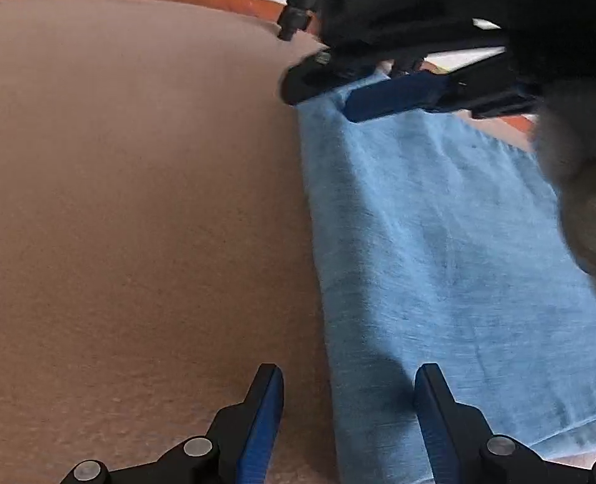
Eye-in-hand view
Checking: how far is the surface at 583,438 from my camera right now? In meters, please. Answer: approx. 0.15 meters
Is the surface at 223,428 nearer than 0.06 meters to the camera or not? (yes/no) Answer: no
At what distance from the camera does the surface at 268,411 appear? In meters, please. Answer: approx. 0.10 meters
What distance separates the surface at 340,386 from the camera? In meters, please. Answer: approx. 0.13 meters
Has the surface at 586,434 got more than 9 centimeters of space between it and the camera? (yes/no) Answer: yes
